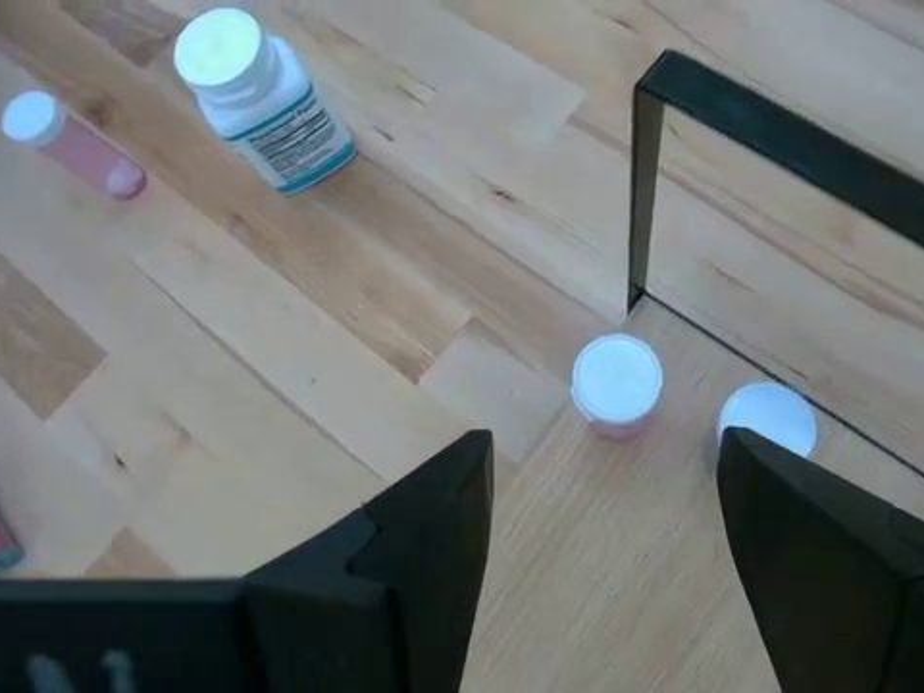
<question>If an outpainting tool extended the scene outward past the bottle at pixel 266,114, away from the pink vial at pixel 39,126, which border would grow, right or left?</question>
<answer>right</answer>
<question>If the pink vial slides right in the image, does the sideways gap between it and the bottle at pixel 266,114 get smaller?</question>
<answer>yes</answer>
